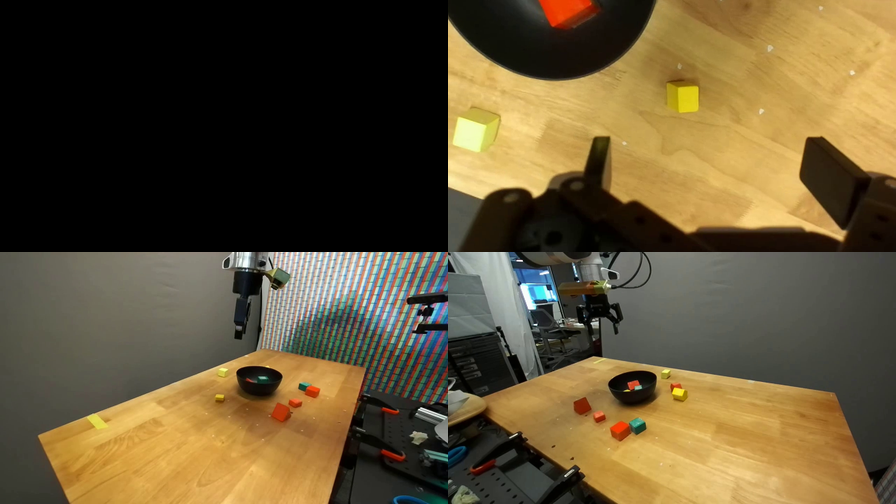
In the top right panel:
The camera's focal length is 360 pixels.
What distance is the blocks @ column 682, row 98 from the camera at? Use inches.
I'd estimate 14.1 in.

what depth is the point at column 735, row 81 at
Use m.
The depth is 0.378 m.

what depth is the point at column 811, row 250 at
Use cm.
Estimated at 9.2 cm.

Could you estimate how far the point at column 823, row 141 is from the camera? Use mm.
The camera is 154 mm from the point at column 823, row 141.

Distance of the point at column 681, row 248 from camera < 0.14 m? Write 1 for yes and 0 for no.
1

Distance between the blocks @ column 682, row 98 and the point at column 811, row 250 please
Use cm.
Roughly 27.4 cm in a straight line.

